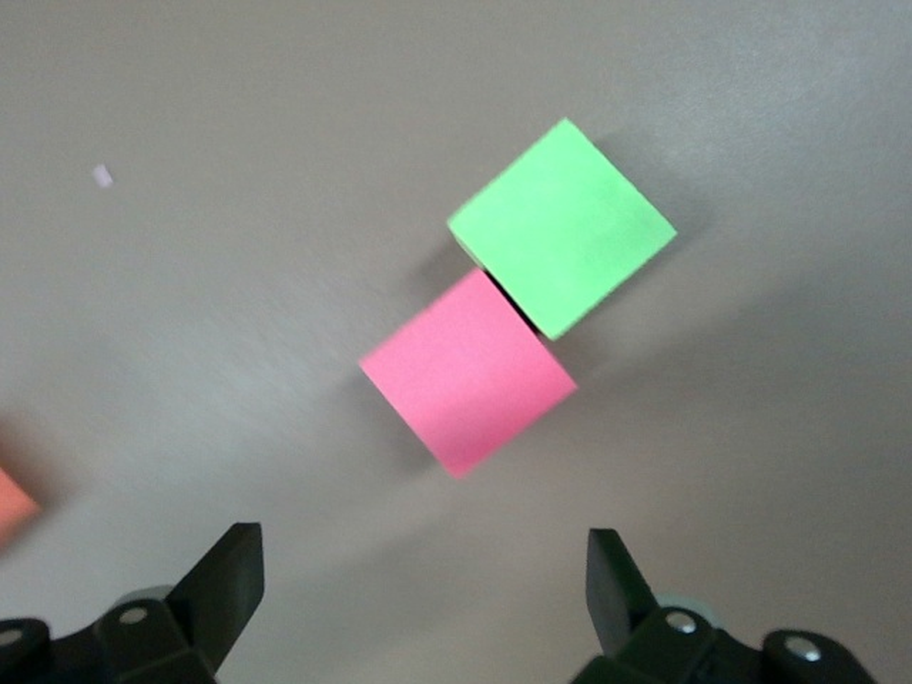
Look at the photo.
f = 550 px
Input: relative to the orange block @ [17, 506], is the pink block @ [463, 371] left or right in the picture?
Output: Right.
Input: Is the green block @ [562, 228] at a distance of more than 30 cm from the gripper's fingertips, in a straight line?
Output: No.
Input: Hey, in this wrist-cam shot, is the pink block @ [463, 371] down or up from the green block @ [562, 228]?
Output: Down.
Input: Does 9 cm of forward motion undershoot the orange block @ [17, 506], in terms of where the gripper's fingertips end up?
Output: Yes.
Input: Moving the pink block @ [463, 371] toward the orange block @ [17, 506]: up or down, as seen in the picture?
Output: Down.
